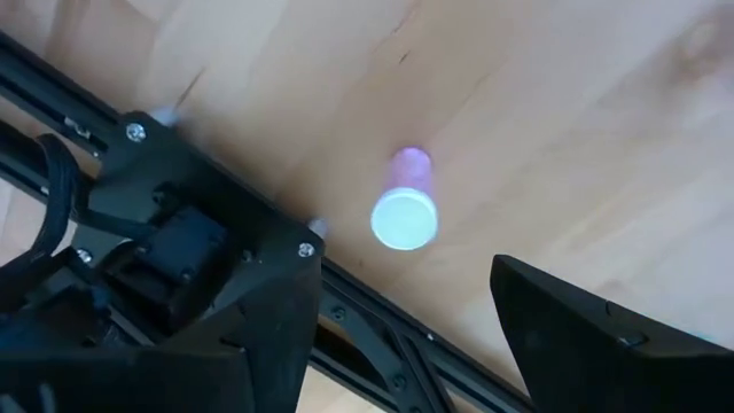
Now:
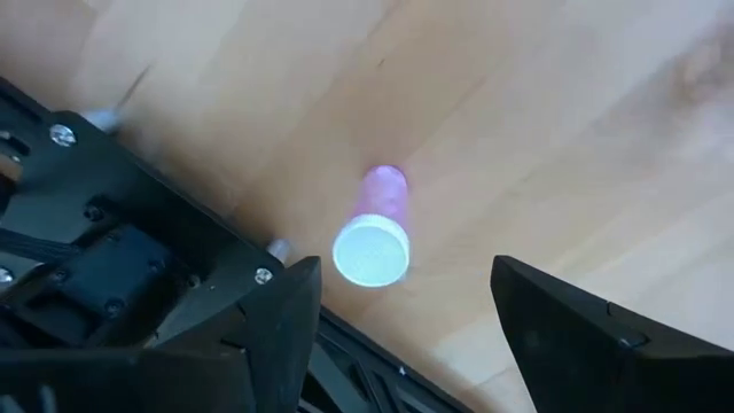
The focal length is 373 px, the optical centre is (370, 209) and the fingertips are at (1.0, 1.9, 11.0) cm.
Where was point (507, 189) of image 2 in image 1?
[521, 165]
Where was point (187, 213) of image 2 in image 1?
[241, 196]
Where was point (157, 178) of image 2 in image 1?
[216, 166]
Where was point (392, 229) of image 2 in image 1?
[422, 198]
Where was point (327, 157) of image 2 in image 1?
[359, 141]
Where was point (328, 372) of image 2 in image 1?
[365, 336]
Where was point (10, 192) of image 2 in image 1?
[90, 186]
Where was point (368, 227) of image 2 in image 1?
[401, 198]
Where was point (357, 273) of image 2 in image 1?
[392, 238]
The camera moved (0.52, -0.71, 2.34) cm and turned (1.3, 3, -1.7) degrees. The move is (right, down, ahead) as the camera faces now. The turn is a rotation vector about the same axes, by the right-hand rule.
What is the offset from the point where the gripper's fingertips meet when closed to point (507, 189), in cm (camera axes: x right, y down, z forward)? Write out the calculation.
Match in image 1: (521, 165)
Lens distortion: small
Corrected for the turn = (521, 165) rotated by (-1.3, -3, 1.7) degrees = (499, 178)
Parallax in y = 178 - 189 = -11 px
Pixels from centre = 178 - 209 = -31 px
Depth = (focal length · move down - pixels from centre · move ahead) / parallax = (373 · (-0.71) - (-31) · 2.34) / (-11) = (-264.83 - (-72.54)) / (-11) = -192.29 / (-11) = 17.5 cm
Right of the camera = (x - centre x) · depth / focal length = (507 - 370) · 17.5 / 373 = 6.4 cm
Down from the camera = (y - centre y) · depth / focal length = (189 - 209) · 17.5 / 373 = -0.9 cm
From the fingertips = (right, down, depth) - fingertips = (6.4, -0.9, 17.5) - (1.0, 1.9, 11.0) = (5.4, -2.8, 6.5) cm
Between the fingers? no
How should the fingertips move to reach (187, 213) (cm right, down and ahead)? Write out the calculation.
Match in image 1: (241, 196)
Lens distortion: small
Corrected for the turn = (241, 196) rotated by (-1.3, -3, 1.7) degrees = (219, 200)
Parallax in x = 219 - 187 = 32 px
Pixels from centre = 219 - 370 = -151 px
Depth = (focal length · move right - pixels from centre · move ahead) / parallax = (373 · 0.52 - (-151) · 2.34) / 32 = (193.96 - (-353.34)) / 32 = 547.3 / 32 = 17.1 cm
Right of the camera = (x - centre x) · depth / focal length = (187 - 370) · 17.1 / 373 = -8.4 cm
Down from the camera = (y - centre y) · depth / focal length = (213 - 209) · 17.1 / 373 = 0.2 cm
From the fingertips = (right, down, depth) - fingertips = (-8.4, 0.2, 17.1) - (1.0, 1.9, 11.0) = (-9.4, -1.7, 6.1) cm
Between the fingers? no
